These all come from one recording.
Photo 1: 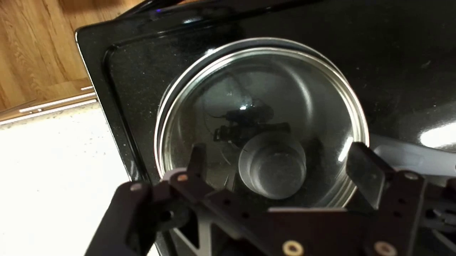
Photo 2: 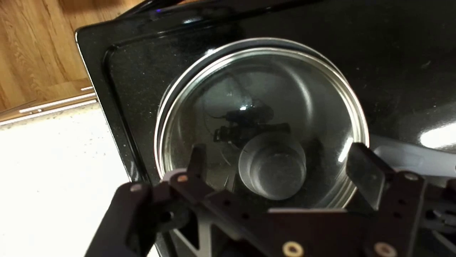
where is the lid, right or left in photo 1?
right

